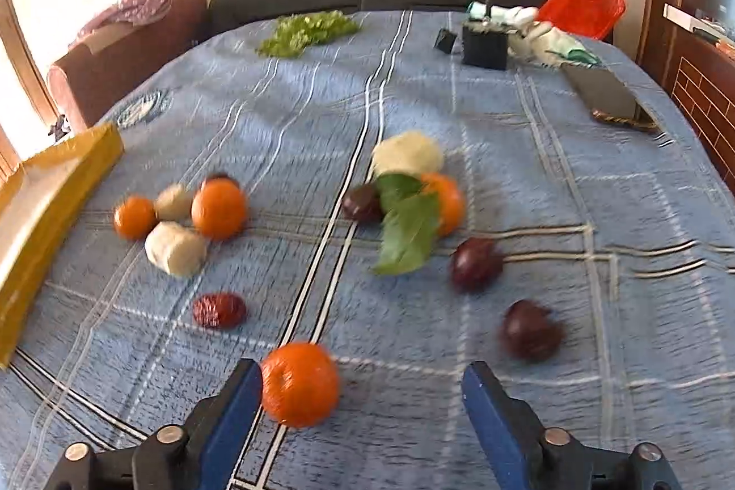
3D distance between the counter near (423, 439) and the black box near (485, 45)	15.4 in
true width of the red date	0.8 in
nearer item, the black box vs the leafy orange	the leafy orange
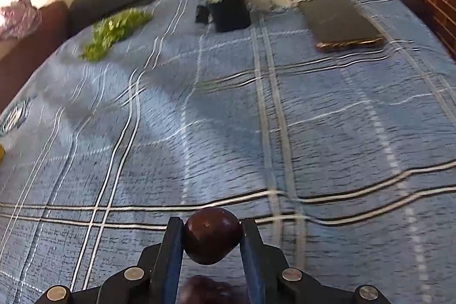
3D distance between the black cup near (230, 11) and the phone near (341, 26)	6.0 in
nearer item, the black cup vs the blue plaid cloth	the blue plaid cloth
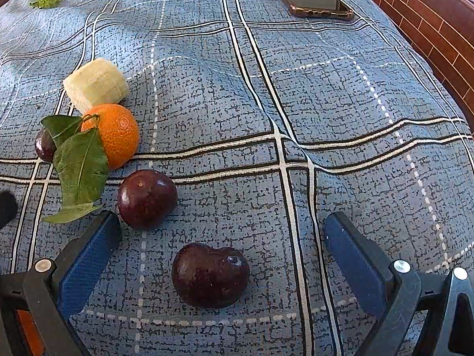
3D distance between the blue plaid tablecloth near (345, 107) and the rounder dark plum near (147, 198)	5.1 in
nearer item, the leafy tangerine vs the blue plaid tablecloth	the leafy tangerine
